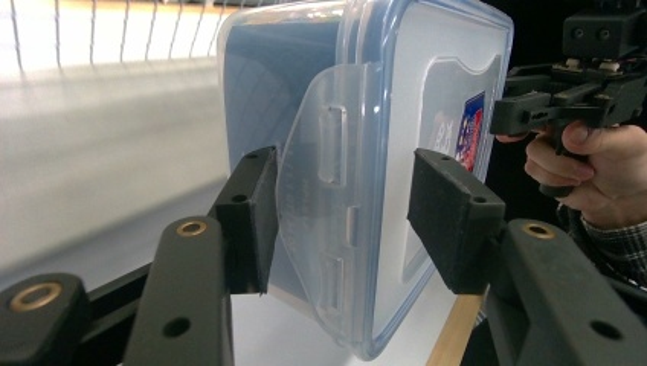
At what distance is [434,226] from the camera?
94 millimetres

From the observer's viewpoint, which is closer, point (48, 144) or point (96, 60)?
point (48, 144)

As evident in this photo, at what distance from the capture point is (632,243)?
0.971ft

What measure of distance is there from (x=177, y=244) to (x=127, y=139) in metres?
0.247

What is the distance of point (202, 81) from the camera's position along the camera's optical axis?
0.357 metres

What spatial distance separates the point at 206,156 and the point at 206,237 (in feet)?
0.829

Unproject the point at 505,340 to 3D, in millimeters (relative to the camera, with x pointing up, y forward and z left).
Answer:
(-32, 66, -37)

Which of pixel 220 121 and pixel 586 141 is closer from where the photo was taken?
pixel 586 141

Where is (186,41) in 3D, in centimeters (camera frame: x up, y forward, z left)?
(16.7, 39.1, 16.1)

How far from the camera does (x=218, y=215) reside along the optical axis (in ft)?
0.253

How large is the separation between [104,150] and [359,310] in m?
0.236

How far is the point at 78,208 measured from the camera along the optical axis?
8.79 inches

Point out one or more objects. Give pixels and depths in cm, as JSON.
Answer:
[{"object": "end clip", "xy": [325, 179], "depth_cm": 11.0}]

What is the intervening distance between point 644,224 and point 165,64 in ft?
1.559

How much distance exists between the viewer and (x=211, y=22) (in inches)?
16.93

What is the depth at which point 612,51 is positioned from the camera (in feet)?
0.779

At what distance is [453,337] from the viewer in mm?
372
